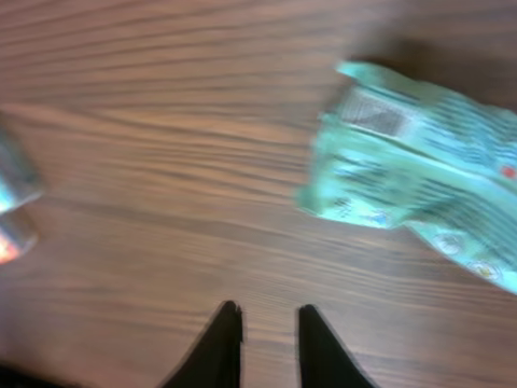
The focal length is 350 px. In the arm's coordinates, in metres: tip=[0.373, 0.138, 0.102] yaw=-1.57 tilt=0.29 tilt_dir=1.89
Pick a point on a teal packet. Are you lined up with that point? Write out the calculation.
Teal packet: at (434, 165)
Spot straight below the gripper: (329, 180)
Offset right in the picture ≈ 0.044 m
Offset up in the picture ≈ 0.014 m
Picture right, in the arm's axes = (cos(yaw), sin(yaw)) = (cos(-1.57), sin(-1.57)) = (0.001, -1.000)
Picture up, in the arm's axes = (-sin(yaw), cos(yaw)) = (1.000, 0.001)
Move = offset right · picture right + offset up · picture up = 0.044 · (0.001, -1.000) + 0.014 · (1.000, 0.001) = (0.014, -0.044) m
Goal = tip + move = (0.373, 0.138) + (0.014, -0.044) = (0.387, 0.094) m
Distance to move = √(0.014² + (-0.044)²) = 0.046 m
Lined up (within 0.02 m)? 0.046 ≥ 0.02, so no
